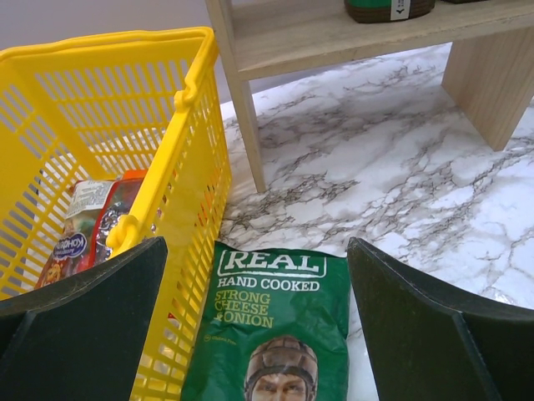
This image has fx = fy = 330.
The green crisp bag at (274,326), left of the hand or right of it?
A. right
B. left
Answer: A.
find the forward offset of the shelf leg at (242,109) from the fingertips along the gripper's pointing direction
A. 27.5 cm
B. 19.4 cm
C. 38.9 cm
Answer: A.
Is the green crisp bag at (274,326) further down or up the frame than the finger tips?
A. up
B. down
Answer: B.
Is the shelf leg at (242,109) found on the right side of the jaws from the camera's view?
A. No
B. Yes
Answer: A.
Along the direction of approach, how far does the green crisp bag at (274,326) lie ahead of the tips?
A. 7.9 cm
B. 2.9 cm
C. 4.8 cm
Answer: C.
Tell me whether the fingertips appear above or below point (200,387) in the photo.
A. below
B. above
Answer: B.
